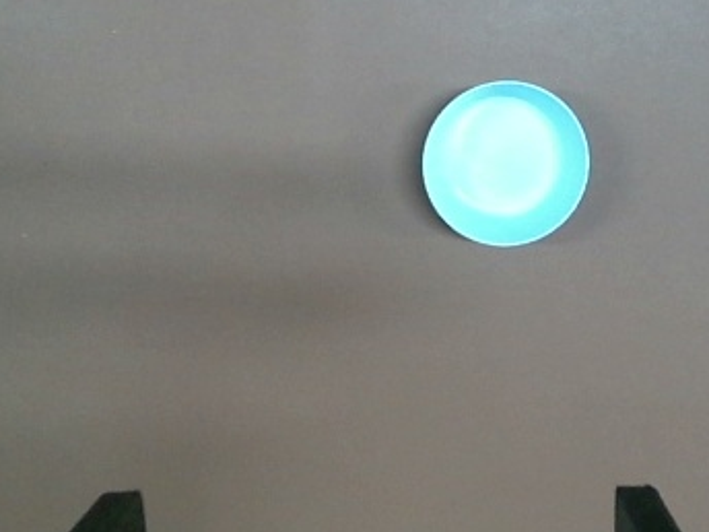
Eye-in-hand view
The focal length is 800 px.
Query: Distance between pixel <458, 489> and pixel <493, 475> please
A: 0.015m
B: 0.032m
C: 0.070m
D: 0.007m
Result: B
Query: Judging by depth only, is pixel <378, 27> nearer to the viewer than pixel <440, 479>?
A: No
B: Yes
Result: B
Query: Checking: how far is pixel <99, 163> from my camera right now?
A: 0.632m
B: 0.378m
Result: A
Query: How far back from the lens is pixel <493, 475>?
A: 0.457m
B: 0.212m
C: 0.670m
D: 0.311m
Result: C
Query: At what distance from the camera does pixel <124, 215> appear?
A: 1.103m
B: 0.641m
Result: B
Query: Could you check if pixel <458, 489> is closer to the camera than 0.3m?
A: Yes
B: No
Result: B
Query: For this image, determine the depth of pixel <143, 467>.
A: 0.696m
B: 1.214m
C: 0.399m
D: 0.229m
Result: A
